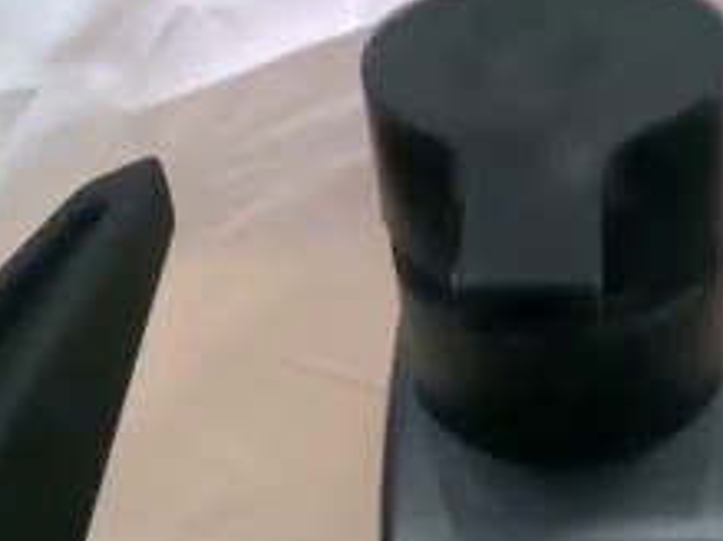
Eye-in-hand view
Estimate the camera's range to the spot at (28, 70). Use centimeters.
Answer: 16.9 cm
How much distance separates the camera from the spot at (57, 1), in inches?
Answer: 6.7 in
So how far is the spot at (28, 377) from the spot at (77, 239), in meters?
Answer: 0.022 m
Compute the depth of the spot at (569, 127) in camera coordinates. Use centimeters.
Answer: 8.5 cm
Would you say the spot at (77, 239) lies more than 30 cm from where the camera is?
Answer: no
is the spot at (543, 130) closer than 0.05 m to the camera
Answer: no
